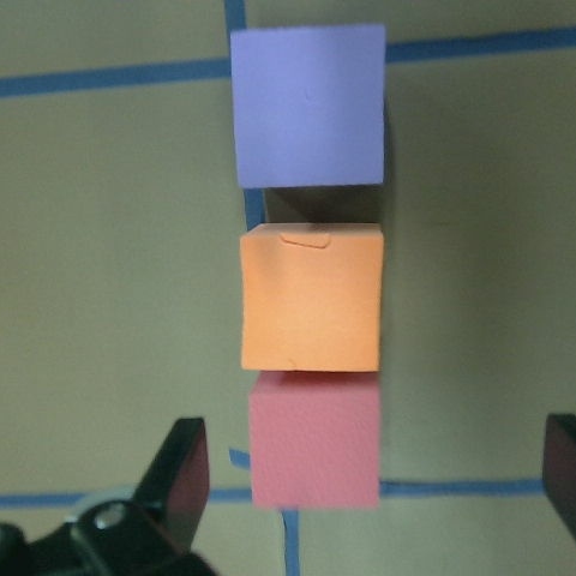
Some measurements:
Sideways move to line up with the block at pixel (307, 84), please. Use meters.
0.024 m left to line up with the block at pixel (307, 84).
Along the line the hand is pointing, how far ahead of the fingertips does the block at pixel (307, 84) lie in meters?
0.082 m more.
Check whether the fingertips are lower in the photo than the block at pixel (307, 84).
Yes.
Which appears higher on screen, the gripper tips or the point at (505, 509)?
In the camera image, the gripper tips appear higher than the point at (505, 509).
